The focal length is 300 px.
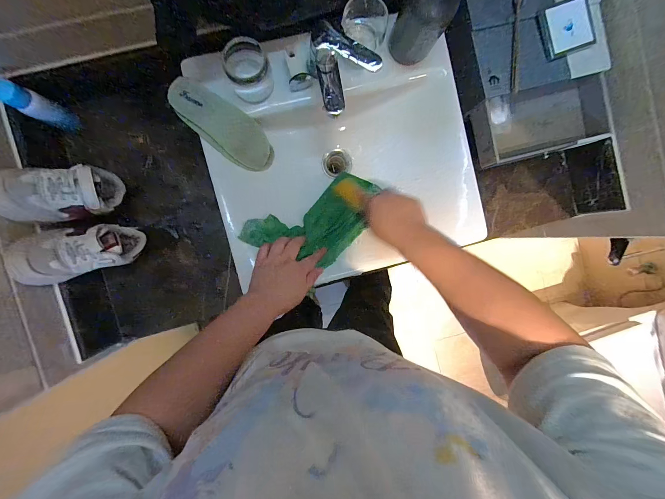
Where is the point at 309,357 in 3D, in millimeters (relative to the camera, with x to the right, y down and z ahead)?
(-22, 105, 289)

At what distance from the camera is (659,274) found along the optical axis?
116.6cm

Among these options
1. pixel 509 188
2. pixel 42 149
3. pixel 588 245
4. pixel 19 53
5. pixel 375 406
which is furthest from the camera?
pixel 588 245

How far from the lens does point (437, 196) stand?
0.60 m

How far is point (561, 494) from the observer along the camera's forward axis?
16.8 cm

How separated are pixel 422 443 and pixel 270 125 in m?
0.54

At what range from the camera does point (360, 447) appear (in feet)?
0.62

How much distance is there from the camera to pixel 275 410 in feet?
0.70

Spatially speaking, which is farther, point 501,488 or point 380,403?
point 380,403

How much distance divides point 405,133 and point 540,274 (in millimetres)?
1346

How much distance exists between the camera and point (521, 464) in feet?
0.61

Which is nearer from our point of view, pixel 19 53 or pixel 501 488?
pixel 501 488

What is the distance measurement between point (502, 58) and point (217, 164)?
539 millimetres

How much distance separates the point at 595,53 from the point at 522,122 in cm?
14.7

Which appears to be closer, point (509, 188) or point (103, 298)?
point (103, 298)

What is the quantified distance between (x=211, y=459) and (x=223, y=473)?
0.046ft

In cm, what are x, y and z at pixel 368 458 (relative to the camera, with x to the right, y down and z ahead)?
(2.2, 12.9, 18.3)

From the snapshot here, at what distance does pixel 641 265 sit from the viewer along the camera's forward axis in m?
1.21

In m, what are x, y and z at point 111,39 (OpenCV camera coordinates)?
(-0.413, -0.392, 0.551)

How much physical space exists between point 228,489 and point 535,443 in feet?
0.66

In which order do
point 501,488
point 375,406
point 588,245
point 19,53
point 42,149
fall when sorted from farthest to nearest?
point 588,245 → point 42,149 → point 19,53 → point 375,406 → point 501,488

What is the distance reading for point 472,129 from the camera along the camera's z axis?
0.59 m

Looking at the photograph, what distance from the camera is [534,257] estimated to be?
4.936 ft
